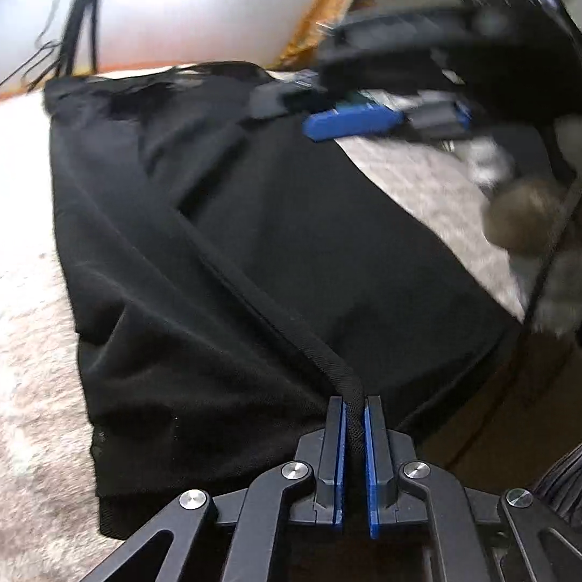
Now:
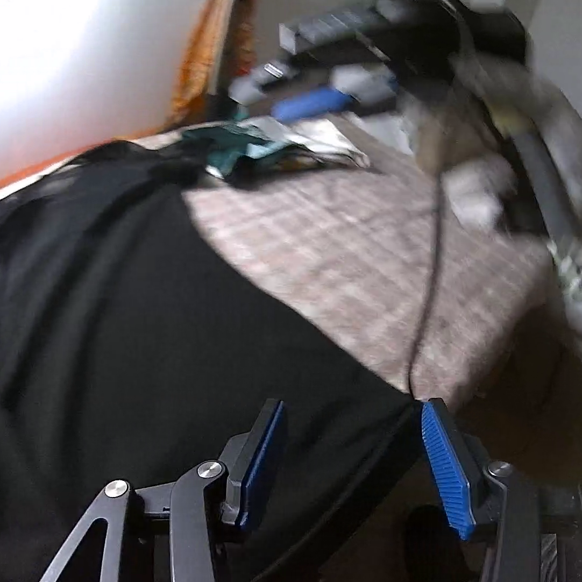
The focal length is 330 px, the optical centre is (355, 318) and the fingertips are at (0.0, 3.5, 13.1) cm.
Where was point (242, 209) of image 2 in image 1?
[369, 151]
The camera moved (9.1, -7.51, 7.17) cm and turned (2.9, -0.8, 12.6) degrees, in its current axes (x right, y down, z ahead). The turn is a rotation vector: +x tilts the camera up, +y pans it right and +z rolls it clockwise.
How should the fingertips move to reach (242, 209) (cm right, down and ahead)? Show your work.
In image 1: (369, 151)
Lens distortion: too large to triangulate
Estimated depth ≈ 29.8 cm
Right of the camera ≈ -11.1 cm
Down from the camera ≈ -10.7 cm
Offset = (right, down, depth) − fingertips = (-11.1, -10.7, 29.8) − (0.0, 3.5, 13.1) = (-11.1, -14.2, 16.7) cm
Between the fingers? no
